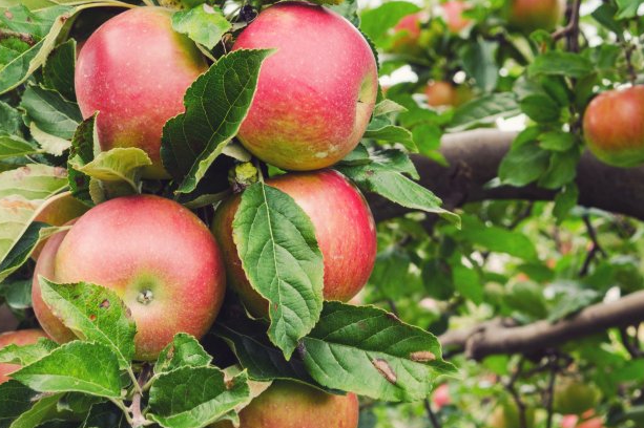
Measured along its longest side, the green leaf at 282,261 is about nine centimetres.
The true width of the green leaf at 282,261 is four centimetres.
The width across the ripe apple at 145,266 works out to nine centimetres.
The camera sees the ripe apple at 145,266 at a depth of fifty-nine centimetres.
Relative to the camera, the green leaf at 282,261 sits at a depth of fifty-nine centimetres.
